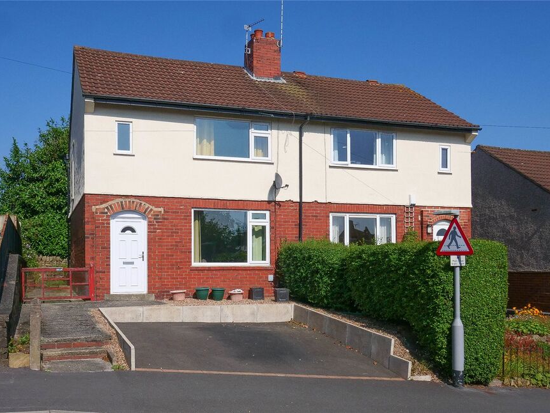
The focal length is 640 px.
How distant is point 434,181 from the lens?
20.5 meters

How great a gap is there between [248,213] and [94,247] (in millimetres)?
4358

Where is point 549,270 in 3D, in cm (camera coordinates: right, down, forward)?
(972, 225, 2271)

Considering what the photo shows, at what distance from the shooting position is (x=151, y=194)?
1723 cm

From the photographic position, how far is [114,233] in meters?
16.9

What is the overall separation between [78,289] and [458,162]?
40.4 ft

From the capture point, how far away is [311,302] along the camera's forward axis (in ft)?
52.7

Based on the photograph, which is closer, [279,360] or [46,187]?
[279,360]

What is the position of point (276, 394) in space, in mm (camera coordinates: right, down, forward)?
(18, 2678, 9148)

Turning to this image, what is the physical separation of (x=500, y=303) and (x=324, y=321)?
4259 mm

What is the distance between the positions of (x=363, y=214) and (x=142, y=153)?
6.92m

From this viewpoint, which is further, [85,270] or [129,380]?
[85,270]

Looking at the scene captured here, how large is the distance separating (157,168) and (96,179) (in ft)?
5.41

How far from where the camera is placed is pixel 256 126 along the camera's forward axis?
18.6 meters

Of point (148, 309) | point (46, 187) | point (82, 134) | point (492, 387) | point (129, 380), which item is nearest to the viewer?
point (129, 380)

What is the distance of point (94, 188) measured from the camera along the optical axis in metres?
16.7

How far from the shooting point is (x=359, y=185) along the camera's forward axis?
19.6 m

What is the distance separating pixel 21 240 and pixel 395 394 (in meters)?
19.5

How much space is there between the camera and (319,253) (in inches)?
622

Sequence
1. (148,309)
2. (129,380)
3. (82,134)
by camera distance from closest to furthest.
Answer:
(129,380), (148,309), (82,134)

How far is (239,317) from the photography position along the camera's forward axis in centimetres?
1564

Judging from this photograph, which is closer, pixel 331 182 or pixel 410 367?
pixel 410 367

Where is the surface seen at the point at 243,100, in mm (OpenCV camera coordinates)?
(-909, -3090, 18674)
